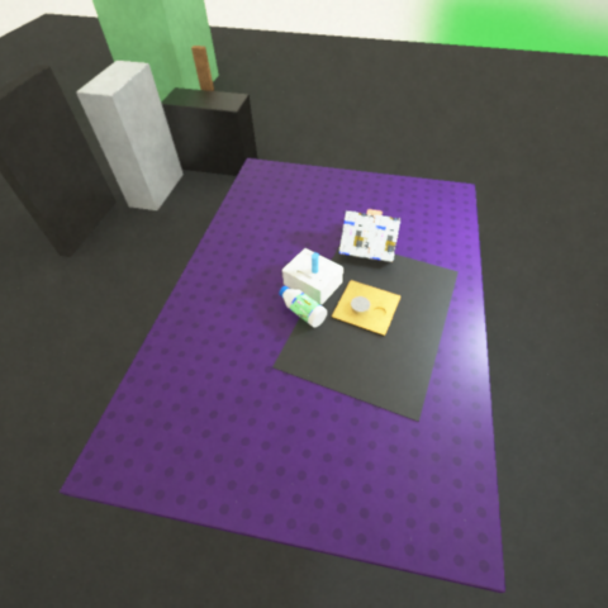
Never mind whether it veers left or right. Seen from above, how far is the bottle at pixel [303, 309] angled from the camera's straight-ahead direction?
43 degrees
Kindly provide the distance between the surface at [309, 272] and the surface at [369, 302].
18 centimetres
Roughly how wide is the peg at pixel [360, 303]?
5 centimetres
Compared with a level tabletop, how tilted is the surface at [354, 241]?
41 degrees
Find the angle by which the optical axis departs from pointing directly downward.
39 degrees
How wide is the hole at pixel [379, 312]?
3 centimetres
